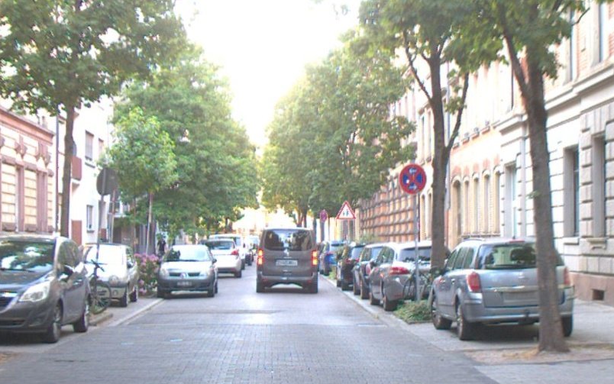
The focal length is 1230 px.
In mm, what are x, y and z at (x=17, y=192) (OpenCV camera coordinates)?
(-9154, 28, 38910)

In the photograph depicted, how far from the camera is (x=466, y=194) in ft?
149

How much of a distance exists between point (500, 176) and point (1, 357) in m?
25.6

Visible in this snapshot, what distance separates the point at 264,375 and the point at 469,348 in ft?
15.1

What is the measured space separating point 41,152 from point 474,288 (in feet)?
88.3

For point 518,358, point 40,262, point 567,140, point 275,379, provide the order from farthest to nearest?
1. point 567,140
2. point 40,262
3. point 518,358
4. point 275,379

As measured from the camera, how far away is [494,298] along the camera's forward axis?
17.9m

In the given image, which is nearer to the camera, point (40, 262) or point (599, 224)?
point (40, 262)

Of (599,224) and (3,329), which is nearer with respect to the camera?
(3,329)

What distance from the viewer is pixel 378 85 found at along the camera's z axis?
51853mm

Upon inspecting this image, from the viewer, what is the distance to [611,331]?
19.1m

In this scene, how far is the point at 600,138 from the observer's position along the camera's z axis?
87.2 feet

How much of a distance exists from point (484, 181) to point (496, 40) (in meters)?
25.7

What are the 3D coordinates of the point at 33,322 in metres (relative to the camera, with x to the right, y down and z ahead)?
(-3.96, 1.80, 17.85)

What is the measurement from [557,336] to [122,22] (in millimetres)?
11579

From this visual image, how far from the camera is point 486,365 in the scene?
47.4 feet

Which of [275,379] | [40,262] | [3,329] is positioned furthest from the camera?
[40,262]

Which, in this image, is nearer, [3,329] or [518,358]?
[518,358]

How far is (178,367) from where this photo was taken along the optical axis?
1380cm

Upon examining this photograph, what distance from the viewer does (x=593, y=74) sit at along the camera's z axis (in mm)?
25925

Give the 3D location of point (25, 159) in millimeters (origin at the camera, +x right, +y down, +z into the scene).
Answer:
(-9020, -985, 39574)

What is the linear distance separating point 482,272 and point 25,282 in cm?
664

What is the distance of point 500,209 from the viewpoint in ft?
129
